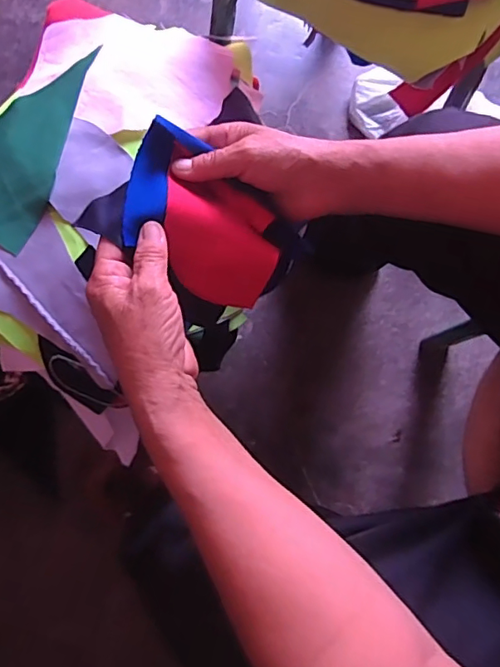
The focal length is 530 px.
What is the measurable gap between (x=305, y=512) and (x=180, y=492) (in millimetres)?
77

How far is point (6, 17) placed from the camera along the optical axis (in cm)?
84.7

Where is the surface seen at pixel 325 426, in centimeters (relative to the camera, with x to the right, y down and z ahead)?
(10.0, 12.2, 78.6)

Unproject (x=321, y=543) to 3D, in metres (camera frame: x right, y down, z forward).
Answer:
(0.036, 0.112, 0.320)

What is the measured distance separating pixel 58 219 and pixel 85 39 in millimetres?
214

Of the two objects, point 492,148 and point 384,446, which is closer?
point 492,148

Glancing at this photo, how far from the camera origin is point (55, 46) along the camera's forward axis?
50.8 centimetres

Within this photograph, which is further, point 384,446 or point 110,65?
point 384,446

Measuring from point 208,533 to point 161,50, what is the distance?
1.455 ft

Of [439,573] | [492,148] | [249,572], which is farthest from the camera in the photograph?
[439,573]

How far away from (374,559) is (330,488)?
402 mm

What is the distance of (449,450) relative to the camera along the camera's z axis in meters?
0.79

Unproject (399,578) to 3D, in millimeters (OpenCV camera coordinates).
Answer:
(88, 146, 369)

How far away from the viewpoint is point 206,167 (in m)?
0.35

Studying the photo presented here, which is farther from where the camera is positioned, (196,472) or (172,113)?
(172,113)

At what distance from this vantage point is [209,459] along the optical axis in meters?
0.31

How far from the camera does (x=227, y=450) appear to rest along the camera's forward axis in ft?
1.07

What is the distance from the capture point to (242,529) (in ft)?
0.98

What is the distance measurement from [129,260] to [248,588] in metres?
0.20

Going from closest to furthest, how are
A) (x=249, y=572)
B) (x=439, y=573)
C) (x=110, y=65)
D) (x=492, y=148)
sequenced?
(x=249, y=572), (x=492, y=148), (x=439, y=573), (x=110, y=65)

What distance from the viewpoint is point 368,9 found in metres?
0.43

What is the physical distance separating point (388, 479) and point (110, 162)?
22.07 inches

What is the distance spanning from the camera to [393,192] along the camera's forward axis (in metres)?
0.36
